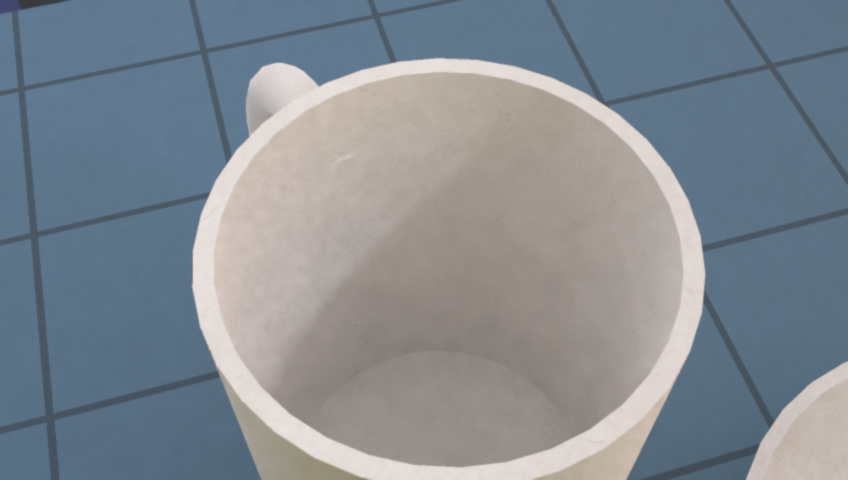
The spot at (429, 473) appears at a camera distance of 121 millimetres.
Ranking the mug located at (444, 277) and the spot at (654, 392) by depth, the farther comes out as the mug located at (444, 277).
From the viewpoint of this photo, the spot at (663, 193) is 145 millimetres away.
The picture puts the spot at (772, 57) at a depth of 302 millimetres.
The distance separating the spot at (663, 193) and the mug located at (444, 277) is roughly 75 millimetres.
